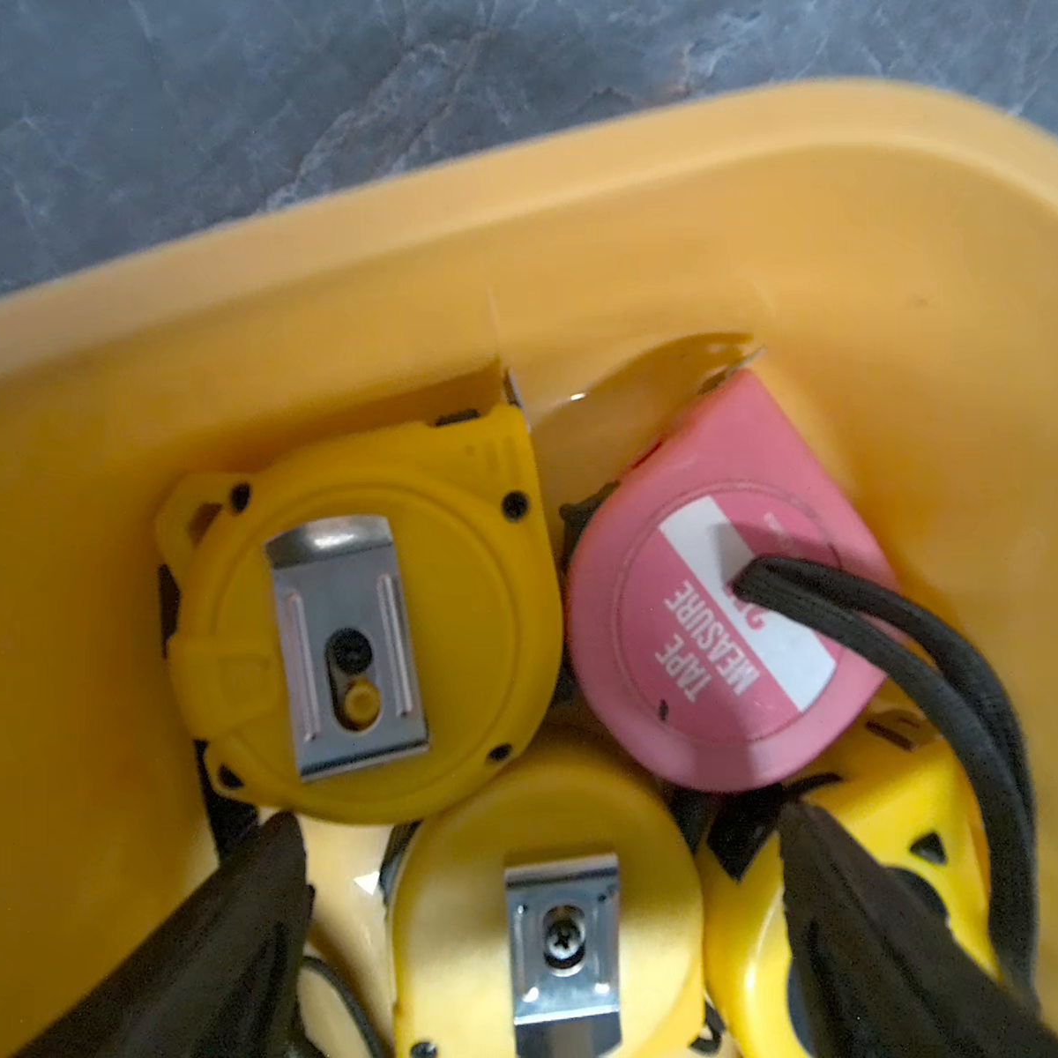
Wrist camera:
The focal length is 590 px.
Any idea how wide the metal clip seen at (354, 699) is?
About 18 millimetres, judging by the image.
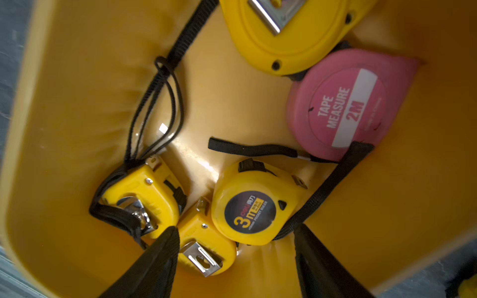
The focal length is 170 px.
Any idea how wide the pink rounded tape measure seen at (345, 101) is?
About 61 millimetres, judging by the image.
